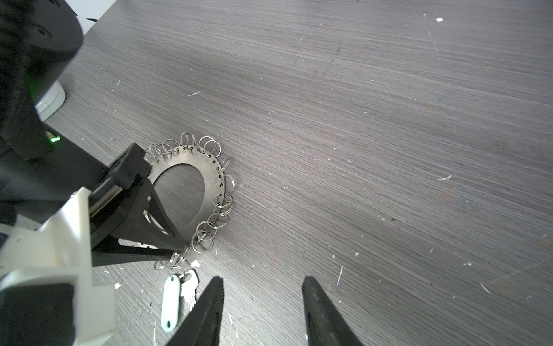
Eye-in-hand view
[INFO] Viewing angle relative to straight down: 24 deg
